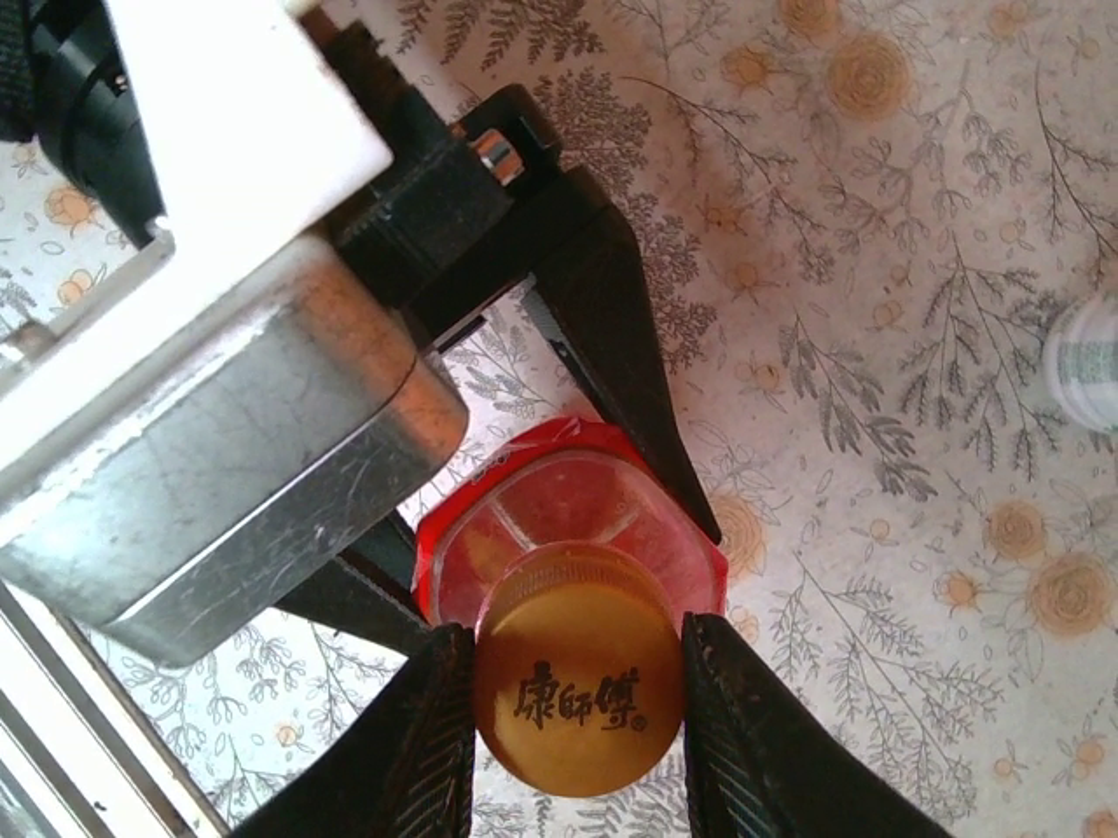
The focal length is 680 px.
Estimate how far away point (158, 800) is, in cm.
30.8
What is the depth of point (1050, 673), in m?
0.319
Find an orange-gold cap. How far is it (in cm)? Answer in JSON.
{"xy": [580, 659], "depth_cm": 9.0}
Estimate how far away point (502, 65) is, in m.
0.300
